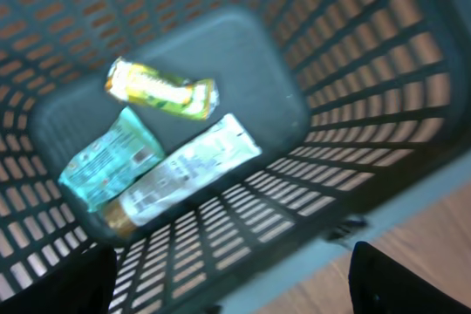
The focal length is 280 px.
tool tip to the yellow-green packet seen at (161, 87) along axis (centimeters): 28
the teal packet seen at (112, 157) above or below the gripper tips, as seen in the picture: above
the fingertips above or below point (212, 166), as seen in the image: below
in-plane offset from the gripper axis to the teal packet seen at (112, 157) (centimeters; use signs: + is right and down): [-15, 9]
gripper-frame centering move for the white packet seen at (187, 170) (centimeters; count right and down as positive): [-5, 11]
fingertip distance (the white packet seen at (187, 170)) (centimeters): 28
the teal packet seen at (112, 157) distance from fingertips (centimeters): 32
